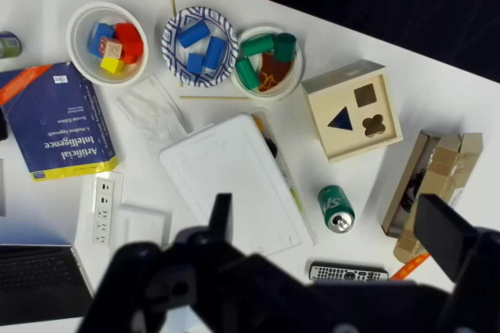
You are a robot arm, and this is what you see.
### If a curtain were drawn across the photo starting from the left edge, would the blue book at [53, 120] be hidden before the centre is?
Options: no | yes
yes

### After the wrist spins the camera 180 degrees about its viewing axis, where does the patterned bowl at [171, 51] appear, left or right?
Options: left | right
right

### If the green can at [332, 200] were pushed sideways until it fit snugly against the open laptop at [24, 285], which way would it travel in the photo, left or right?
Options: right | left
left

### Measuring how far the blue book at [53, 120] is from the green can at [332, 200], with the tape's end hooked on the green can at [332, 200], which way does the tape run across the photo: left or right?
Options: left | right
left

